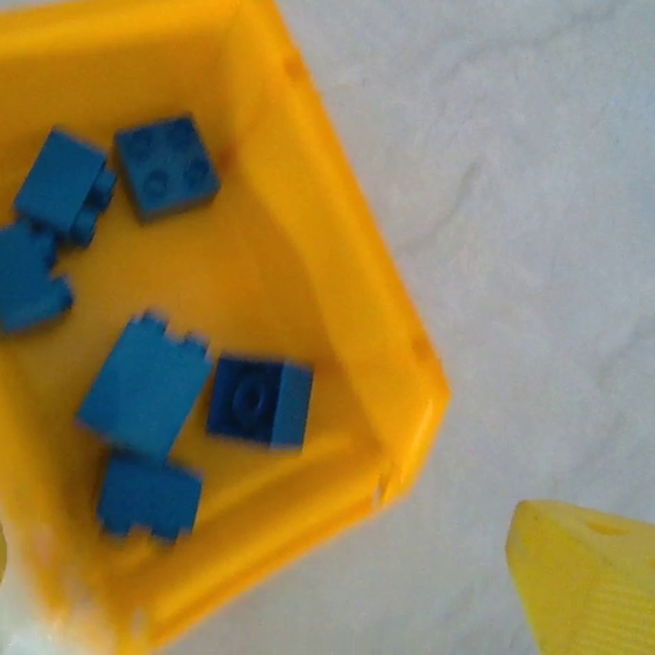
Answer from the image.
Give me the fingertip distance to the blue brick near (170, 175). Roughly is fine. Approximately 0.14 metres.
